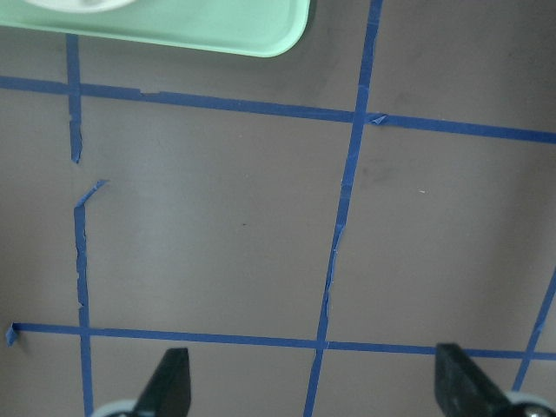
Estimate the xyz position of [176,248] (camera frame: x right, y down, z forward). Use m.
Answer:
(-0.098, 0.037, 0.387)

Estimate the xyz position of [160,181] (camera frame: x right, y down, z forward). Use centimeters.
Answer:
(-10.8, -2.6, 36.6)

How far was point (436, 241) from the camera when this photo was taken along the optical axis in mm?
401

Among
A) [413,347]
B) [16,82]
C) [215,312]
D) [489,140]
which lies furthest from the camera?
[413,347]

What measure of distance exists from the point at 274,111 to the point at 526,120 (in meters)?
0.230

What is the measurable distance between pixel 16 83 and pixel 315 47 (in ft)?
0.821

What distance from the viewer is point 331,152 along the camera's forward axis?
0.366m

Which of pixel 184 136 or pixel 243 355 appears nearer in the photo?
pixel 184 136

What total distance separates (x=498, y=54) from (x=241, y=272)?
0.304m

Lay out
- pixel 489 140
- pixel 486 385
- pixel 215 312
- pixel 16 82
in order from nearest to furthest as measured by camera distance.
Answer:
pixel 486 385 → pixel 16 82 → pixel 489 140 → pixel 215 312

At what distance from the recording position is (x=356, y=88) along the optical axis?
13.77 inches

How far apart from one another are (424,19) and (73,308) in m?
0.421

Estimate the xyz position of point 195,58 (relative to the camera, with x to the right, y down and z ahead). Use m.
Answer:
(-0.069, -0.125, 0.334)

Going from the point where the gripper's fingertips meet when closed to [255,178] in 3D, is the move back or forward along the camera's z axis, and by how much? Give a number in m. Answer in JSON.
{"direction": "forward", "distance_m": 0.210}

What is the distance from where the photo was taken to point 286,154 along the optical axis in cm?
36.5

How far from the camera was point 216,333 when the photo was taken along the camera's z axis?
42.0 centimetres

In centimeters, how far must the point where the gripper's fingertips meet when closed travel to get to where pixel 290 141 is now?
23.3

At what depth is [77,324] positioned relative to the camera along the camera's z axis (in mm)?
407

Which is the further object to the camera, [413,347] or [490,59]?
[413,347]

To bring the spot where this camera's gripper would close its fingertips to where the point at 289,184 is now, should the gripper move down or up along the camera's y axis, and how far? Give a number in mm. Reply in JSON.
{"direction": "up", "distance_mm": 81}

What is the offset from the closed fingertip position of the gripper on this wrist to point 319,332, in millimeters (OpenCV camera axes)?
(30, 72, 267)

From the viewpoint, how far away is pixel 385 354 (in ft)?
1.450

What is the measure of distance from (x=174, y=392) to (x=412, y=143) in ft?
1.021

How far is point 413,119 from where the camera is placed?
0.361 m

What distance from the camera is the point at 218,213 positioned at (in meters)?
0.379

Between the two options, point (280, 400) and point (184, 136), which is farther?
point (280, 400)

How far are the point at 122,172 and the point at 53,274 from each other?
126 mm
